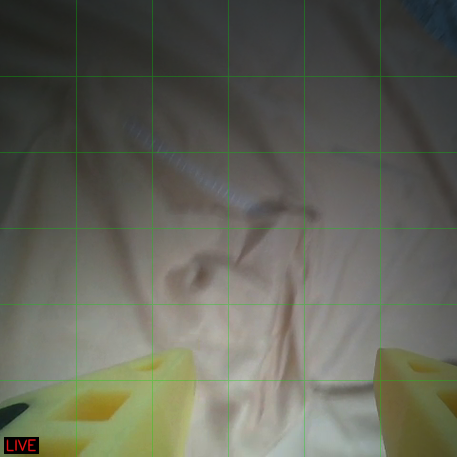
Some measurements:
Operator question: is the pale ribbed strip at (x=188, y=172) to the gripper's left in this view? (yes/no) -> yes
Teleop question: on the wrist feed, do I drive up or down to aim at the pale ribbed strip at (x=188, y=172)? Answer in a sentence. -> To point right at the pale ribbed strip at (x=188, y=172), the image-frame shift for the gripper is up.
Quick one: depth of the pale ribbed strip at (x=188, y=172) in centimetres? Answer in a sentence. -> Measured from the camera, the pale ribbed strip at (x=188, y=172) is 16.2cm away.
